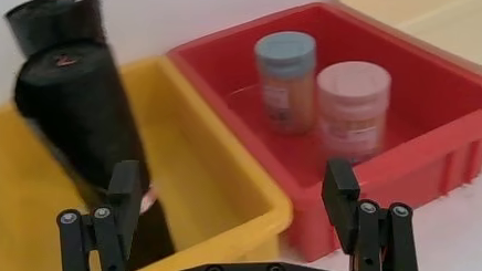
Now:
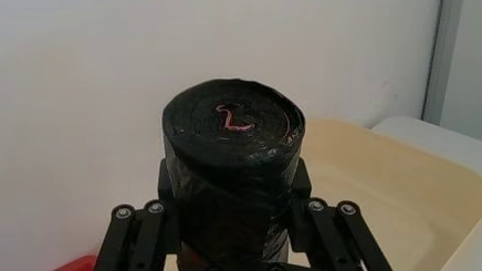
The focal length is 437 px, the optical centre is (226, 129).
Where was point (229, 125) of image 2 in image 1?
moved
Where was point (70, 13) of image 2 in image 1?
out of view
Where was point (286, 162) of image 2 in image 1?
moved
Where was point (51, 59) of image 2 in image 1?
out of view
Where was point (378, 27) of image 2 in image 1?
out of view
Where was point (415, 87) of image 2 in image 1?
out of view
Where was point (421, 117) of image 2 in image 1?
out of view
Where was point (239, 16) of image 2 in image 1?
out of view
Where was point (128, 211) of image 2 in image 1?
on the gripper
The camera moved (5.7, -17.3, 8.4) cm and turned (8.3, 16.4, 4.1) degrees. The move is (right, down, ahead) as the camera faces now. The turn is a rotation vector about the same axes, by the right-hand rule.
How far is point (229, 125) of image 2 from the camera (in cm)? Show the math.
Same point in image 1: it moved, so can't triangulate
Estimated depth ≈ 14.6 cm
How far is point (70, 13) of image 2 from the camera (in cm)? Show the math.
Same point in image 1: out of view, so can't triangulate
Estimated depth ≈ 34.1 cm
